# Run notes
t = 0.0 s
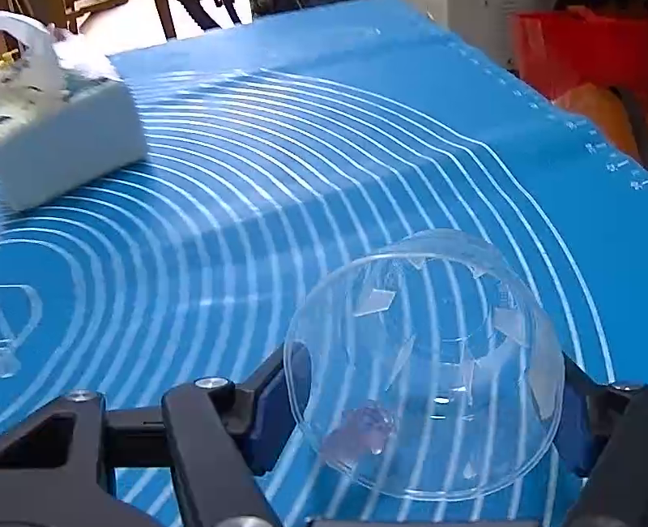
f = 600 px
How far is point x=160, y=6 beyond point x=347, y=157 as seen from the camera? 54.3 in
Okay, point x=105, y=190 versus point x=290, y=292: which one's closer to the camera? point x=290, y=292
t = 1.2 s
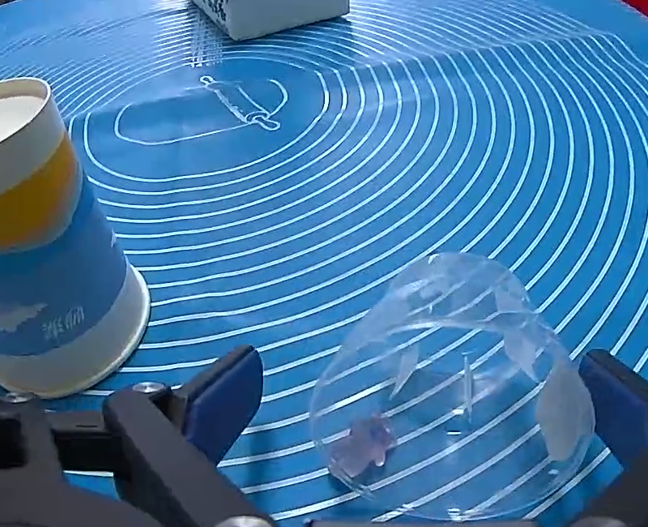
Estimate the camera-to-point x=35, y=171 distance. 6.1 in
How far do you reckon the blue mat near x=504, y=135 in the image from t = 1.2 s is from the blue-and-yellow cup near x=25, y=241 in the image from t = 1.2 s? 8.6 in
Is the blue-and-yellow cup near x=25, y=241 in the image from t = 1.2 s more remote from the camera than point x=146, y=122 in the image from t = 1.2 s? no
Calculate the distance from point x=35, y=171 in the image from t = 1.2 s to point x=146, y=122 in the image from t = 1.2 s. 6.8 in
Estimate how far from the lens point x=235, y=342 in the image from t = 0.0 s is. 8.7 in
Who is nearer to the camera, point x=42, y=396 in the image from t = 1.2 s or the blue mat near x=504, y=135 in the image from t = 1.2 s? point x=42, y=396 in the image from t = 1.2 s
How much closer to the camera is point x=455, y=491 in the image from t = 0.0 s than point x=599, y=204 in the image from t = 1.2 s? 3.5 in
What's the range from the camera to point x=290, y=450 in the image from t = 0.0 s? 7.2 in
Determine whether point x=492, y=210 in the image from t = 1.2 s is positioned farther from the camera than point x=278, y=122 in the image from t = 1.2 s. no
